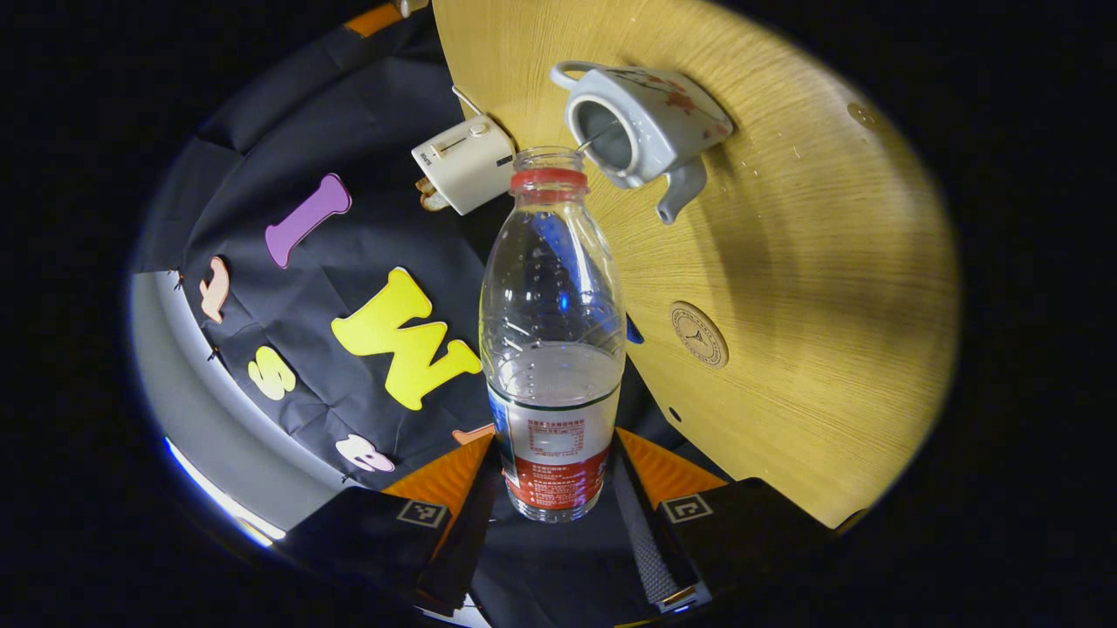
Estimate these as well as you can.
Estimate the camera's range to the round coaster at (x=695, y=330). Use cm. 31 cm
For a 8 cm opening, is the bottle at (x=552, y=303) narrow enough? yes
camera to the bottle at (x=552, y=303) distance pls
Use cm. 10 cm
